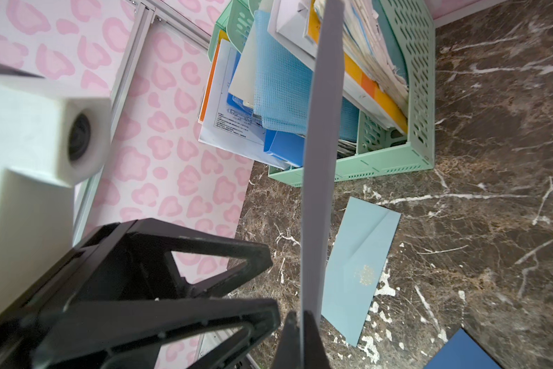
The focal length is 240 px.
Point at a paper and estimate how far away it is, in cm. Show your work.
Pixel: (369, 224)
Opposite edges: (334, 327), (375, 205)
Size in the image = sqrt((375 - 334)**2 + (327 - 205)**2) = 129 px
Physical size ~ 22.0 cm
Distance from the camera = focal length * physical size / size in the image = 240 * 22.0 / 129 = 40.9 cm
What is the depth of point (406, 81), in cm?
33.5
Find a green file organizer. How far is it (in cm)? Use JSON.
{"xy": [390, 153], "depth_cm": 34.1}
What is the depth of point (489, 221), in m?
0.30
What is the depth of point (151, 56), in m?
0.63
